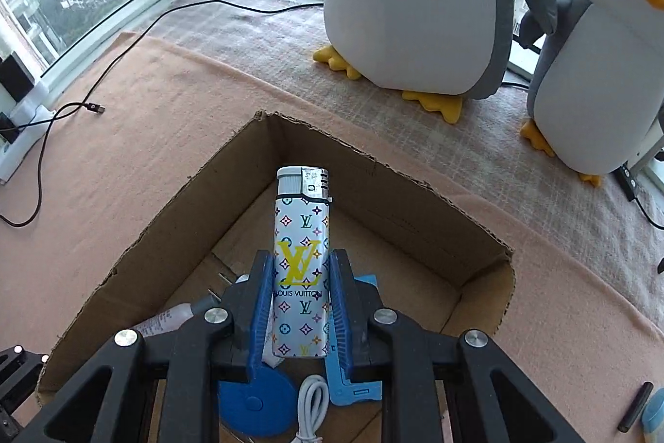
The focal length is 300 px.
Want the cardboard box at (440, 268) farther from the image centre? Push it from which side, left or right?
left
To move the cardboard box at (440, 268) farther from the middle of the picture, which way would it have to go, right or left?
right
